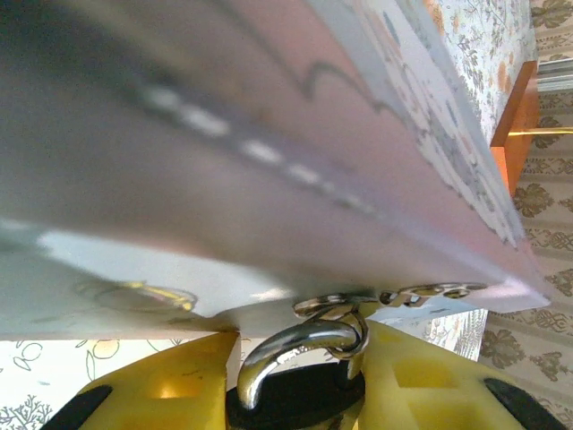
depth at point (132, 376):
6.8 cm
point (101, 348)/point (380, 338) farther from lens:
point (101, 348)
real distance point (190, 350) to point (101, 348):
7.9 cm
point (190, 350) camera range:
7.8 cm
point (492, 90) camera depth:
46.7 cm
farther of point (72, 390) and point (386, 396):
point (72, 390)
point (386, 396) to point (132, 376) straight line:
4.9 cm
